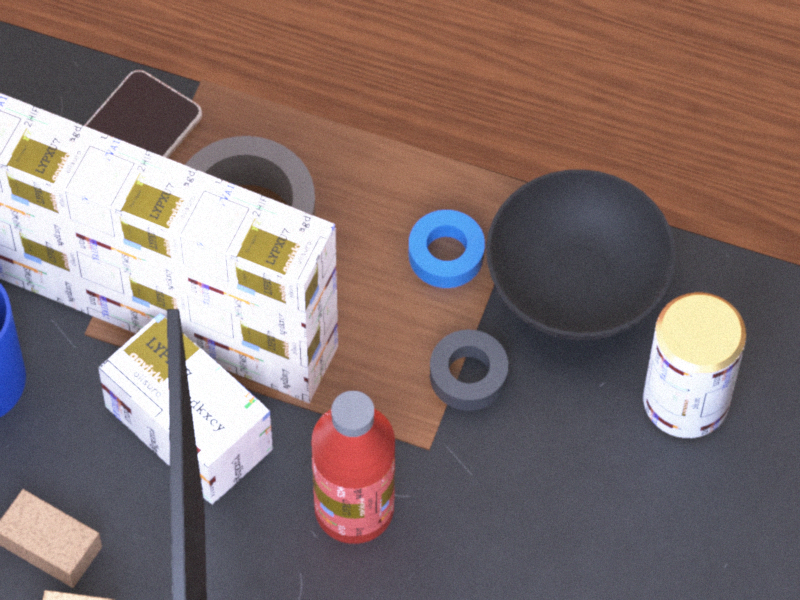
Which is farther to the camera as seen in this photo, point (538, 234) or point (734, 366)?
point (538, 234)

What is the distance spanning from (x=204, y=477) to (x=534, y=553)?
253 mm

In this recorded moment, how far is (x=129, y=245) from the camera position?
2196 mm

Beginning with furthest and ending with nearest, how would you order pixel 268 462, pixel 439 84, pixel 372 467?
1. pixel 439 84
2. pixel 268 462
3. pixel 372 467

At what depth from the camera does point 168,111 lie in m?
2.412

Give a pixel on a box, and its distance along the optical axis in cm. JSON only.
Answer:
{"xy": [48, 538], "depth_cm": 222.3}

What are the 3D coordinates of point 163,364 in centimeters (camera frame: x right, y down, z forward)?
(-17.6, 4.8, 223.9)

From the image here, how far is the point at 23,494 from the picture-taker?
7.346 ft

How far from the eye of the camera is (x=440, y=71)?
3.331 metres

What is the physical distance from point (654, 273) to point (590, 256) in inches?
2.22

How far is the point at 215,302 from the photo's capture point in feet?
7.277

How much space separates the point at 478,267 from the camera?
2350mm

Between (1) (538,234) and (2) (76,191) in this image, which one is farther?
(1) (538,234)

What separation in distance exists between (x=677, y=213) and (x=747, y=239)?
8.0 cm

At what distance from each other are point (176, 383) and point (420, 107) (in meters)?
1.465

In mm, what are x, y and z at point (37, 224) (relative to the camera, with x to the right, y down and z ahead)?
(-269, -56, 2233)

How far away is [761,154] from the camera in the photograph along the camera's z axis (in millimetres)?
3286

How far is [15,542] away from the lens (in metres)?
2.222
